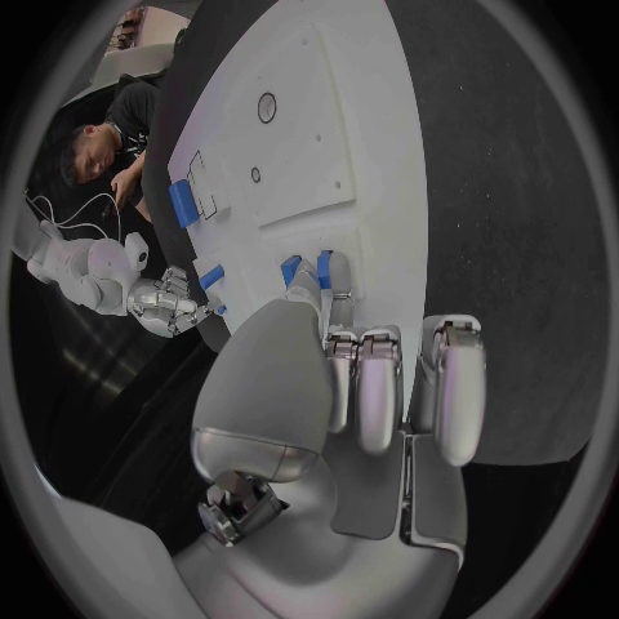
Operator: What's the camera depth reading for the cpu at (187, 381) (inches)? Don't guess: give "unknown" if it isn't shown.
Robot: unknown
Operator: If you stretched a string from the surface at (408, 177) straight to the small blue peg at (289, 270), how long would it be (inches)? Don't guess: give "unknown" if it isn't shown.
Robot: 4.3
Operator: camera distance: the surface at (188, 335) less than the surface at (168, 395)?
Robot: no
